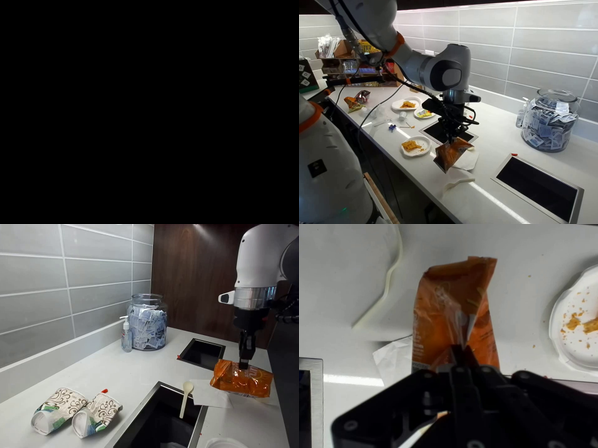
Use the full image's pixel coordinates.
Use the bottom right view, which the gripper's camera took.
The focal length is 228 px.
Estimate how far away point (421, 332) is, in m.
0.174
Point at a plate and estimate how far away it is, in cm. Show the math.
Position in the image: (584, 356)
Opposite edges: (581, 272), (581, 367)
Size in pixels = 367 - 272 = 95 px
Actual size ≈ 12.5 cm
Distance = focal length × actual size / size in pixels = 228 × 12.5 / 95 = 30.0 cm
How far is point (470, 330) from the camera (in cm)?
15.2
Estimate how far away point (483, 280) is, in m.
0.154
